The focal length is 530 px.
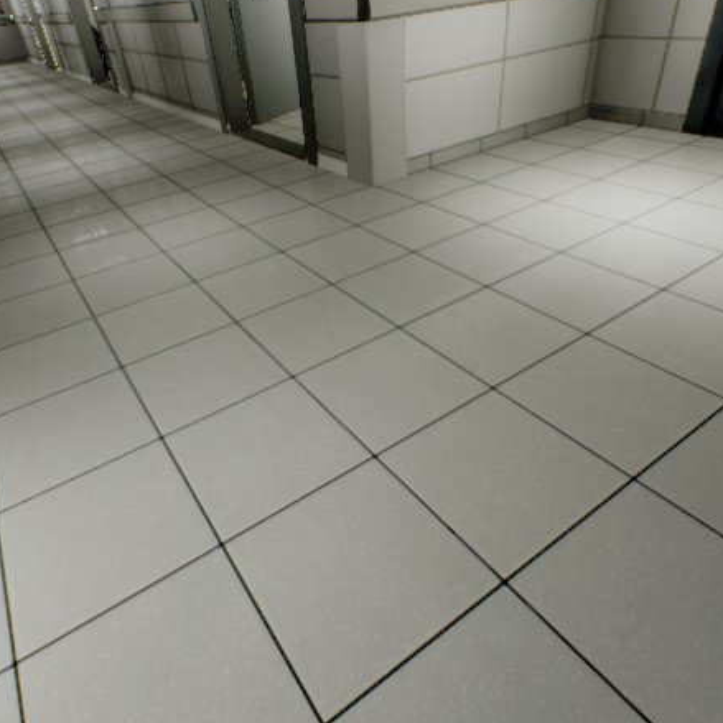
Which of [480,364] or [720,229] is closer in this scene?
[480,364]

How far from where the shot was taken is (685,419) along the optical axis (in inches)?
65.2

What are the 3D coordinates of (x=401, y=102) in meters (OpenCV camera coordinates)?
(0.25, -1.69, 3.39)

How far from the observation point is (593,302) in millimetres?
2217

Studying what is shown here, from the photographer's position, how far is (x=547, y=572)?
50.4 inches

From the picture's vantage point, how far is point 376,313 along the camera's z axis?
225cm

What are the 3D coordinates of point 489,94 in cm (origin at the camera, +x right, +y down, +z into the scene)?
(93, -196, 384)

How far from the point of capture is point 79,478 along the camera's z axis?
5.22 feet

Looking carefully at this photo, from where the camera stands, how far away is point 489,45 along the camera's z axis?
3637 millimetres

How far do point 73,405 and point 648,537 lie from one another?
1847 mm

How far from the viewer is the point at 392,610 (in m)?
1.22

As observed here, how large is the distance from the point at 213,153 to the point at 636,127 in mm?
3541

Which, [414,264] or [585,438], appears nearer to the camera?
[585,438]

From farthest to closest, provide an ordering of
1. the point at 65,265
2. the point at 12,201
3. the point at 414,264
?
the point at 12,201, the point at 65,265, the point at 414,264

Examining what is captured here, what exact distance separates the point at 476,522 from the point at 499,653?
12.6 inches

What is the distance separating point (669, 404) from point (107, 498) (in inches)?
68.4

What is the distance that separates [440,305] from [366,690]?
60.1 inches

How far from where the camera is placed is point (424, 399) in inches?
70.6

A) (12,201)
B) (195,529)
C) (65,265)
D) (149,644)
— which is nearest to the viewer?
(149,644)

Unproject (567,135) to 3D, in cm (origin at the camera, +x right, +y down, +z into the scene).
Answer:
(162, -180, 422)

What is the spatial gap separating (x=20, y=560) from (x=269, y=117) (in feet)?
16.6

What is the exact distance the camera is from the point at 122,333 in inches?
88.7

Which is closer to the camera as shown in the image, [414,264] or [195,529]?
[195,529]
